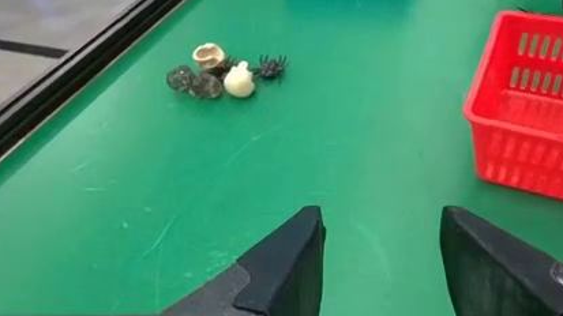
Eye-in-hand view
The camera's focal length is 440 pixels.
how far is it point [135, 71] to point [524, 30]
(Unit: inches) Just the number. 11.7
how far is it point [162, 146] to point [292, 102]
(Unit: inches) Just the number. 3.7
how far is it point [468, 49] to point [56, 173]
(Unit: inches) Just the number. 12.1
Camera distance of point [162, 146] (inches)? Just the number. 12.1
Which is nearest the camera out of point [232, 311] and point [292, 102]? point [232, 311]
How far back from the lens is point [56, 173] (inches)? Just the number. 11.9
How far away does point [524, 30] sit from the point where this was shot (inches)? Just the number. 10.3
What distance is point [468, 49] from the camera at (inches)? Just the number. 13.1
